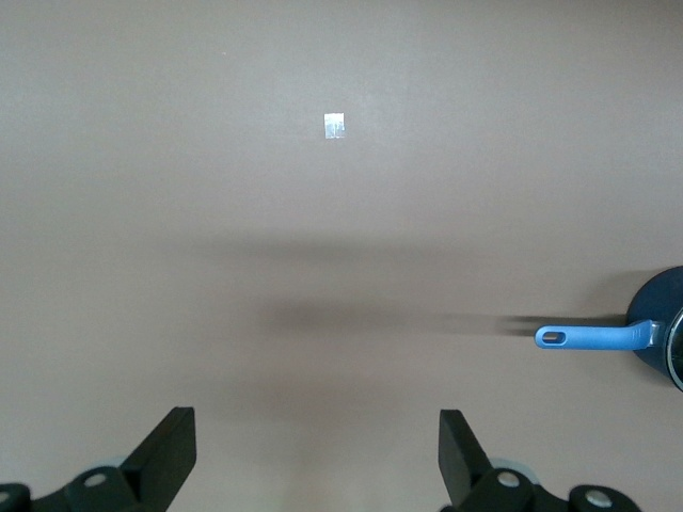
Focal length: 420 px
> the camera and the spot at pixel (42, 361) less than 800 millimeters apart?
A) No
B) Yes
B
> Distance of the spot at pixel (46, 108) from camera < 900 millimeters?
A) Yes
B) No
A
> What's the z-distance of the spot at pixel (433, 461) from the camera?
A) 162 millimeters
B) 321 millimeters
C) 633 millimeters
C
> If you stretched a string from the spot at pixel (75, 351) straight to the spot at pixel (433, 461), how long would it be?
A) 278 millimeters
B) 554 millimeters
B
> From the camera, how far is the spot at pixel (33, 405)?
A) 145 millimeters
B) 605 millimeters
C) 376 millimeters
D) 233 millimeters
B
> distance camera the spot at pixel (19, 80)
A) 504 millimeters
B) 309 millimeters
A
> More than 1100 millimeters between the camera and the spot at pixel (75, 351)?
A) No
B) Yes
A
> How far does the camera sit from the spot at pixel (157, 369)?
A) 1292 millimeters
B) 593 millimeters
B
